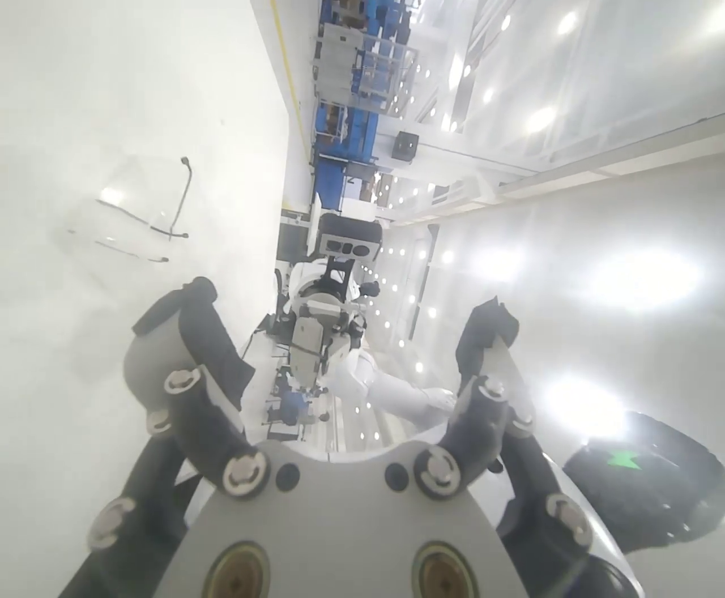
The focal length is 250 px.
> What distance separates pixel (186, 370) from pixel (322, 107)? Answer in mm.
Roughly 5937 millimetres.
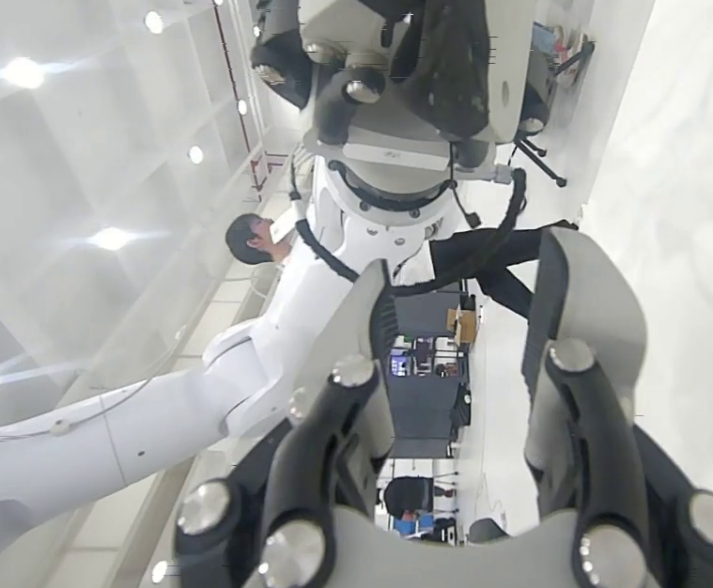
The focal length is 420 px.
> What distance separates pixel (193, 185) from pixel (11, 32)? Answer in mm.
Roughly 2184 millimetres.
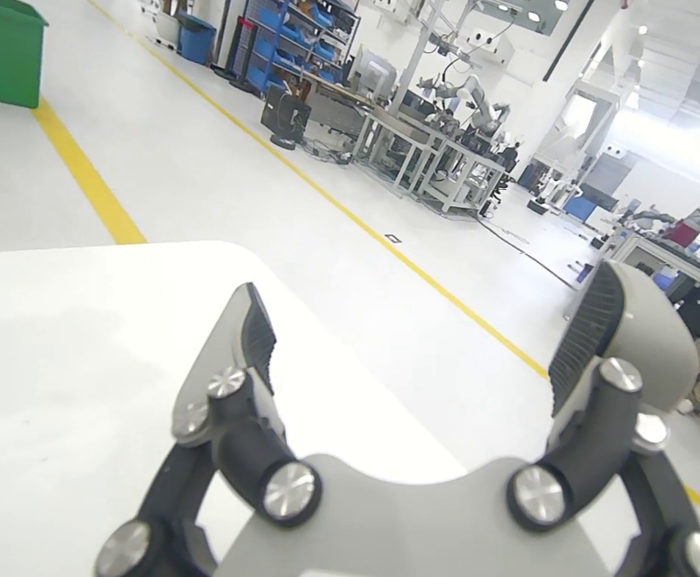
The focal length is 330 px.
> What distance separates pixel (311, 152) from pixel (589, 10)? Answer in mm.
Roughly 5641 millimetres.
